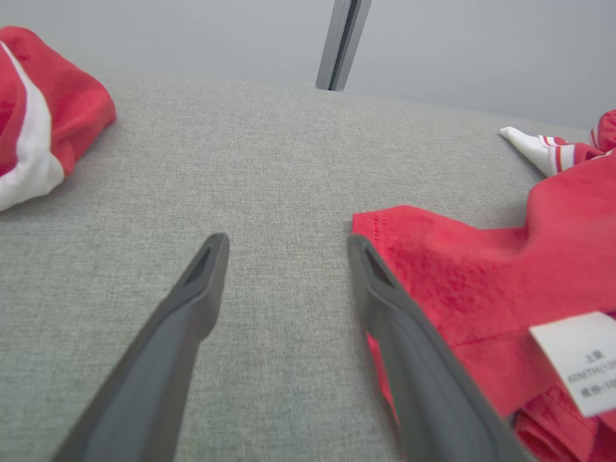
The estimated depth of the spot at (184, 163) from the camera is 21 centimeters.
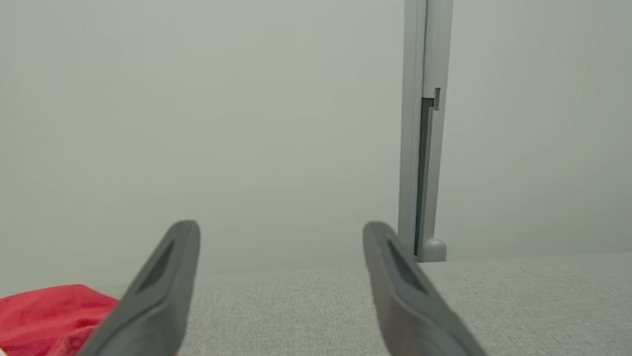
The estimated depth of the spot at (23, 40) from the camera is 65 centimeters.
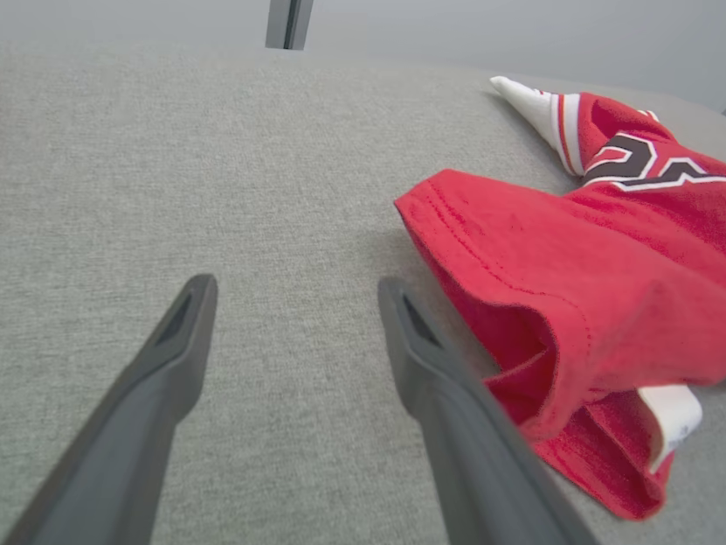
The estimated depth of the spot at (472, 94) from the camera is 38 centimeters.
